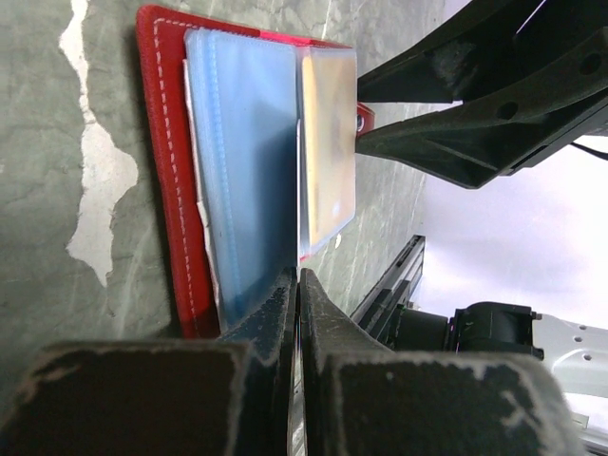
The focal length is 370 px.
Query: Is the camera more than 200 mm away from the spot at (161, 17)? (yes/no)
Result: No.
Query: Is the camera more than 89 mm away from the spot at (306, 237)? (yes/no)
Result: Yes.
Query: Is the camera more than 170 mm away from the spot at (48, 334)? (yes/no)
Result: No.
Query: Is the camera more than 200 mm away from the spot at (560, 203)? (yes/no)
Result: Yes.
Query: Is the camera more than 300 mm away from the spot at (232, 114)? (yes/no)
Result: No.
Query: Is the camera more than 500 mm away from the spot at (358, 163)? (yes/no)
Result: No.
